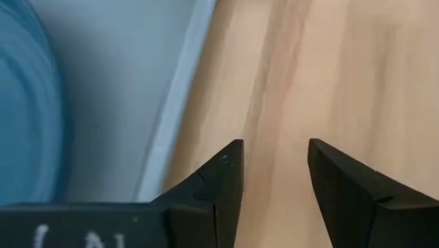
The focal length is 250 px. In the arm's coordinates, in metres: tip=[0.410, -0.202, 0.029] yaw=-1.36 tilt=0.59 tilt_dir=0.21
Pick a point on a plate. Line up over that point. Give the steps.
Plate: pixel (27, 107)
Spot straight below the gripper: (269, 157)
Gap right in the image ~ -0.148 m
Gap up in the image ~ 0.031 m
Image right, in the arm's axes = (cos(yaw), sin(yaw)) = (cos(-1.36), sin(-1.36)) = (0.209, -0.978)
Image up, in the arm's axes = (-sin(yaw), cos(yaw)) = (0.978, 0.209)
Move = gap right * image right + gap up * image up = -0.148 * (0.209, -0.978) + 0.031 * (0.978, 0.209) = (-0.001, 0.151) m
Target = tip + move = (0.410, -0.202) + (-0.001, 0.151) = (0.409, -0.051) m
Distance to move = sqrt((-0.001)**2 + 0.151**2) = 0.151 m
Lined up to begin with (within 0.02 m)? 0.151 >= 0.02, so no
